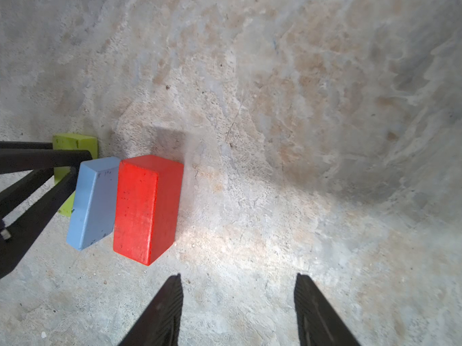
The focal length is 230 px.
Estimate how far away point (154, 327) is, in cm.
6.5
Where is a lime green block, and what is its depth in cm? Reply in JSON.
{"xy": [65, 141], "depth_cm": 17.1}
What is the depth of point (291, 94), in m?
0.13
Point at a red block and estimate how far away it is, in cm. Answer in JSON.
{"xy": [149, 187], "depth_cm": 13.7}
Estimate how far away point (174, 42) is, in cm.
15.1
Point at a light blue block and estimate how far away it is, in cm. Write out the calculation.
Location: (95, 201)
Edge pixels: (87, 246), (103, 158)
Span in the image = sqrt((103 - 87)^2 + (246 - 158)^2) = 89 px
True span: about 6.1 cm
Depth = focal length * true span / span in the image = 230 * 6.1 / 89 = 15.8 cm
